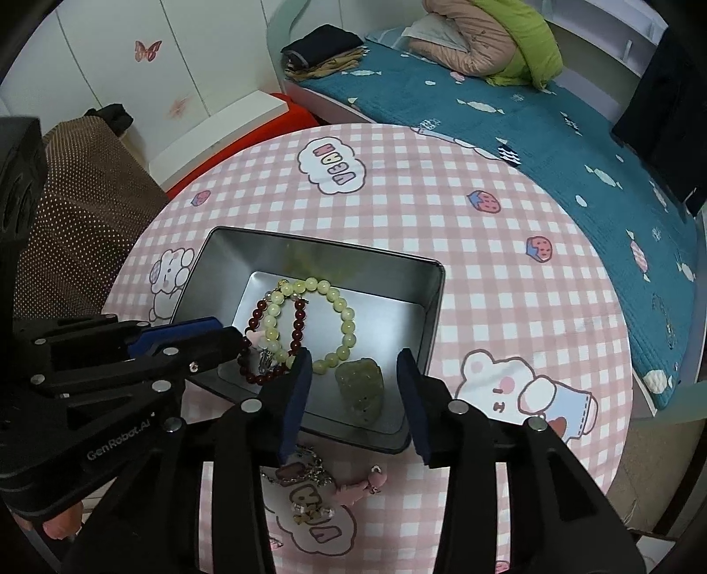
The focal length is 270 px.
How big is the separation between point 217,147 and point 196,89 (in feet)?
1.220

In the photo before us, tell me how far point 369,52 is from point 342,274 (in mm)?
1422

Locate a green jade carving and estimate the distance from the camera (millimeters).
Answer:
(360, 380), 171 millimeters

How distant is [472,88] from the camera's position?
0.790 meters

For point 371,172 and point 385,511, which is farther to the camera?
point 371,172

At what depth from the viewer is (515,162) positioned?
1.990ft

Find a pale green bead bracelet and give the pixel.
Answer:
(347, 318)

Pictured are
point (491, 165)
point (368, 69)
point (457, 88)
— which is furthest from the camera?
point (368, 69)

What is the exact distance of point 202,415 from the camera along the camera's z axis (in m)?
0.176

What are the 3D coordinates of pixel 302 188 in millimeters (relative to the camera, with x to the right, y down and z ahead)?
(-49, -97, 253)

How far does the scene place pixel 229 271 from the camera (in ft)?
0.613

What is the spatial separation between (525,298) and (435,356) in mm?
88

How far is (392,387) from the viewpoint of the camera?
0.563 feet

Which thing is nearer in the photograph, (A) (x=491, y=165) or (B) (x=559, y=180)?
(A) (x=491, y=165)

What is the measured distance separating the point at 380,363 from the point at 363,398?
2.7cm

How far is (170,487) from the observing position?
40mm

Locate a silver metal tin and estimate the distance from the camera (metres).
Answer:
(221, 265), 0.175 metres

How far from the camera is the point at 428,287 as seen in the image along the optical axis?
0.155m

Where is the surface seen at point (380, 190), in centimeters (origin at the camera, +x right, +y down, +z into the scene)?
(2.6, -9.0, 24.0)

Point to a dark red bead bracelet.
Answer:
[298, 325]

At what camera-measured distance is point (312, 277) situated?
198mm
